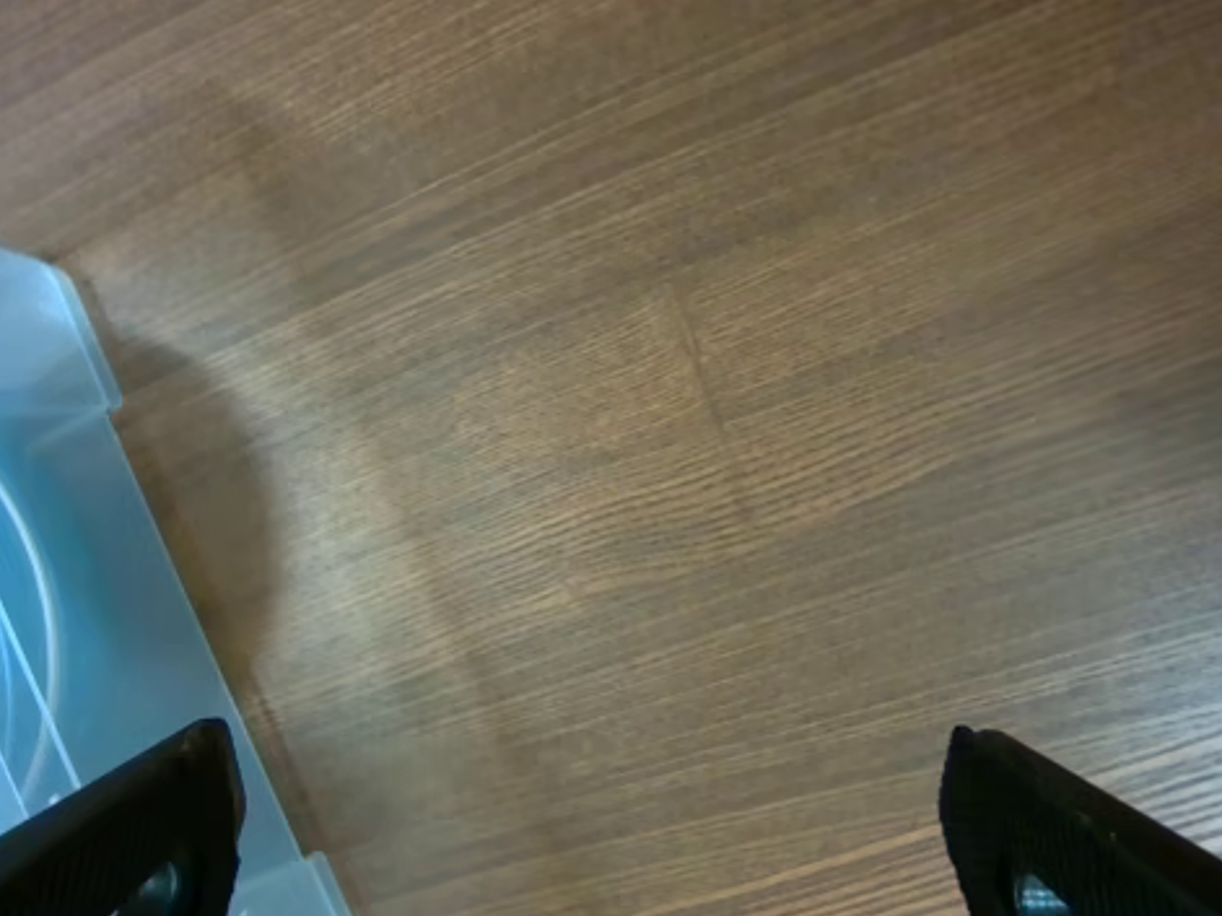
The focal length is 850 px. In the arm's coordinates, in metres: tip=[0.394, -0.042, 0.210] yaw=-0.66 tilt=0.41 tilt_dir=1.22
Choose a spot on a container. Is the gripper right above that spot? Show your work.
Container: at (1, 652)
Spot straight below the gripper: (694, 527)
Error right in the picture ~ -0.197 m
Error up in the picture ~ -0.029 m
Picture right, in the arm's axes = (cos(yaw), sin(yaw)) = (cos(-0.66), sin(-0.66)) = (0.790, -0.613)
Picture up, in the arm's axes = (-sin(yaw), cos(yaw)) = (0.613, 0.790)
Move = error right * picture right + error up * picture up = -0.197 * (0.790, -0.613) + (-0.029) * (0.613, 0.790) = (-0.173, 0.098) m
Goal = tip + move = (0.394, -0.042) + (-0.173, 0.098) = (0.221, 0.056) m
Distance to move = sqrt((-0.173)**2 + 0.098**2) = 0.199 m
Lined up (within 0.02 m)? 0.199 >= 0.02, so no
